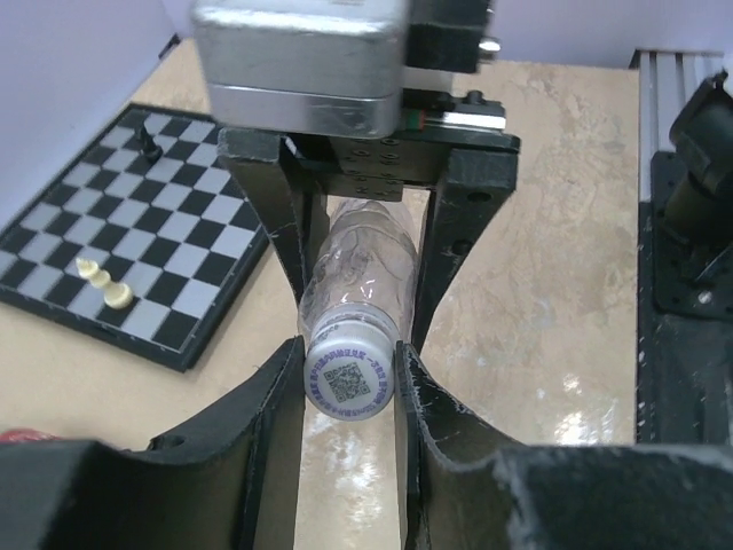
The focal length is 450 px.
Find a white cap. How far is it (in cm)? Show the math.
Pixel: (349, 375)
Endpoints: (346, 420), (353, 304)
Span in pixels = √((353 − 346)² + (420 − 304)²) = 116 px
Real span ≈ 3.7 cm
Depth = focal length × real span / span in pixels = 450 × 3.7 / 116 = 14.4 cm
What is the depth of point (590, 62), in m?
0.609
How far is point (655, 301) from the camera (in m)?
0.388
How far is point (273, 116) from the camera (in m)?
0.097
